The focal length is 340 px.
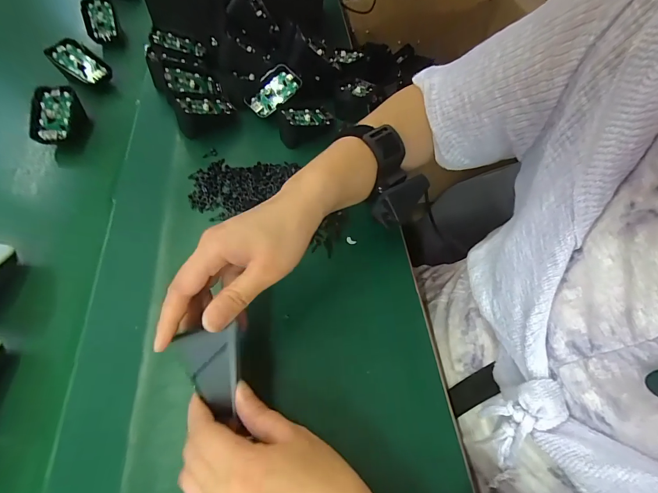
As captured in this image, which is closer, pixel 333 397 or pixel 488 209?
pixel 333 397

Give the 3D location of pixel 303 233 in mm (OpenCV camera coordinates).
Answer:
(-18, -9, 255)

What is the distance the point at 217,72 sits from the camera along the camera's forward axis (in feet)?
1.462

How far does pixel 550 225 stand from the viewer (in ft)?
0.675

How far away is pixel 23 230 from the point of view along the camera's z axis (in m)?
1.342

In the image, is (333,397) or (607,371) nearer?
(607,371)

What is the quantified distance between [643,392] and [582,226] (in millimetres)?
89

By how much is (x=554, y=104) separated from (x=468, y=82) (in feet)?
0.239

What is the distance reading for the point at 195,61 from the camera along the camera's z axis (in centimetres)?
47.0

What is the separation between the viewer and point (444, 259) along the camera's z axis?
69.8 cm

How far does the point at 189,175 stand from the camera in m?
0.391

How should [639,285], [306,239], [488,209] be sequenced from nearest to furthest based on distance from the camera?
[639,285], [306,239], [488,209]

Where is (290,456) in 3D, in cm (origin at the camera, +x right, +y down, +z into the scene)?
(-2.2, 12.3, 19.6)

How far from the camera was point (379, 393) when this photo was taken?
301mm

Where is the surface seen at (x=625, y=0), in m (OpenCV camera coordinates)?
(0.154, -0.127, 0.174)

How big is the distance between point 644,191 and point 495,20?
0.953 m

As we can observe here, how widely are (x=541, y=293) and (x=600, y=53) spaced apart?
13.7 cm

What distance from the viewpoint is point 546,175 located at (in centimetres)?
21.8

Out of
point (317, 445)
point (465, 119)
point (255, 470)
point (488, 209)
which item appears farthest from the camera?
point (488, 209)

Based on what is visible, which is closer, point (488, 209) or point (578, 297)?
point (578, 297)

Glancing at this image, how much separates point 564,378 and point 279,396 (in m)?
0.218

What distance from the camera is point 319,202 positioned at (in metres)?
0.261

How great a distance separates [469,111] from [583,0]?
0.316 ft
